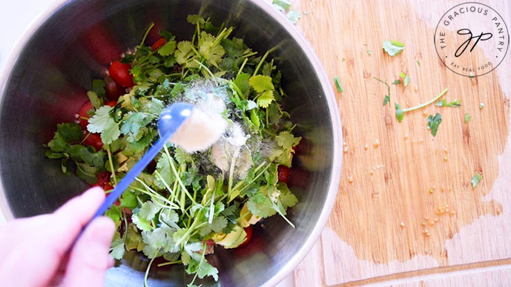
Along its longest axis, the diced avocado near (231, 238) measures 25 millimetres.
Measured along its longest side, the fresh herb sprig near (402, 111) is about 49 millimetres.
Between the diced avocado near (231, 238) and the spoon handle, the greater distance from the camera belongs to the diced avocado.
